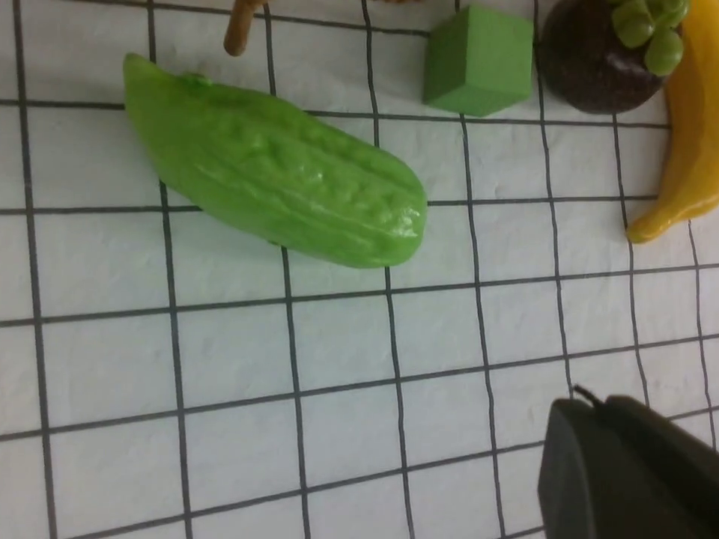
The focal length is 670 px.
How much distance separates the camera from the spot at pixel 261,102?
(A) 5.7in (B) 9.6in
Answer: B
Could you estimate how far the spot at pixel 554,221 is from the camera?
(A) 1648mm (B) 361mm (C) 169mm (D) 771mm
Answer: B
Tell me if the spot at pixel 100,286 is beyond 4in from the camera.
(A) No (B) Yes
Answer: B
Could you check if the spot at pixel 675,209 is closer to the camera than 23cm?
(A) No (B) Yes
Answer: A
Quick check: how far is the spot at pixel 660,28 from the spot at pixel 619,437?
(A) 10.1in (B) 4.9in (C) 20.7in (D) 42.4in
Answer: A
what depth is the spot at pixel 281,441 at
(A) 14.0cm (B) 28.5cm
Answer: B
